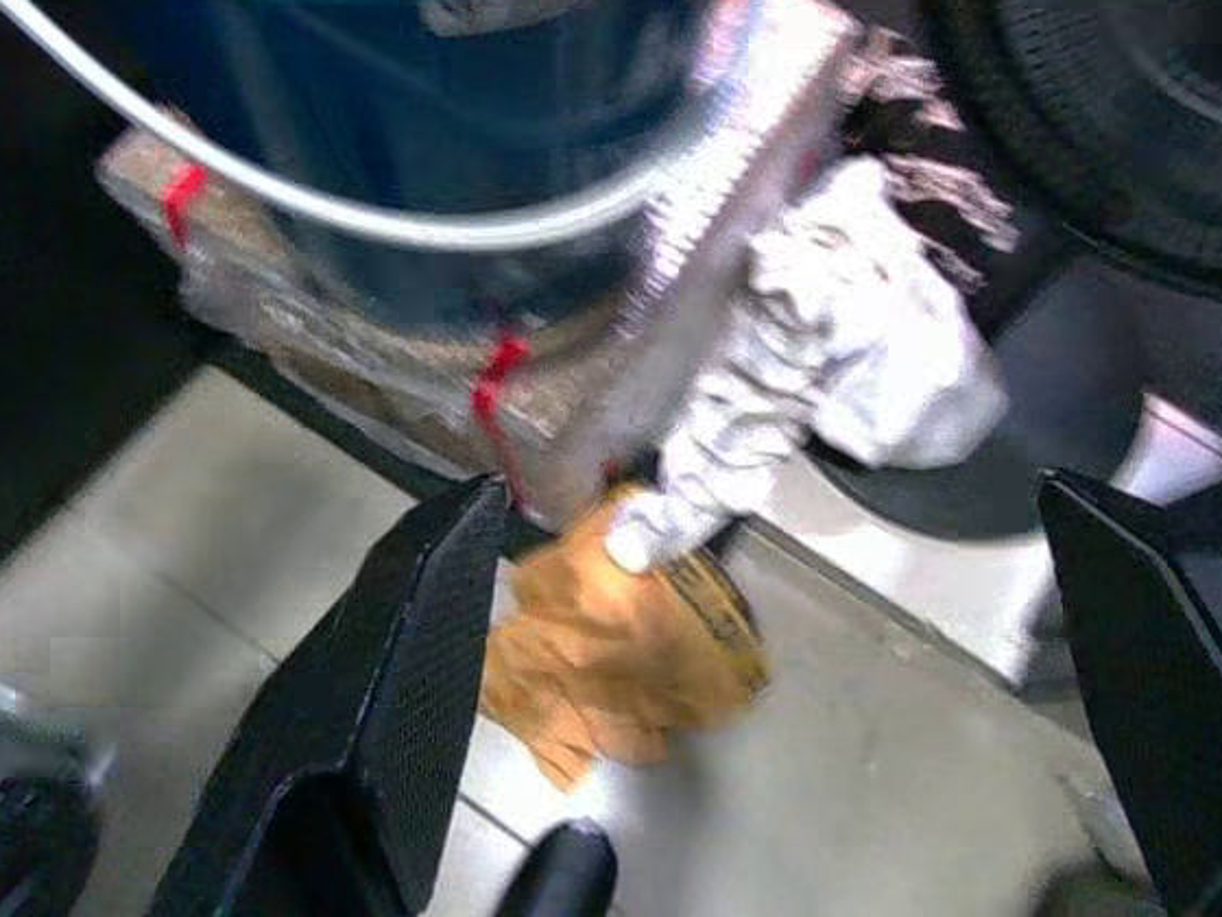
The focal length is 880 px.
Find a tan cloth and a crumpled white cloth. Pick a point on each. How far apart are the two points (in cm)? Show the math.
Tan cloth: at (616, 656), depth ≈ 63.0 cm
Crumpled white cloth: at (843, 361), depth ≈ 62.0 cm
Difference across the image ≈ 26.4 cm
Depth difference = 63.0 − 62.0 = 1.0 cm
Straight-line distance = √(difference across the image² + depth difference²) = √(26.4² + 1.0²) = 26.4 cm
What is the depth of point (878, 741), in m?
0.677
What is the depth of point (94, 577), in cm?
68.1
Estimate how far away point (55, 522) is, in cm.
68.5
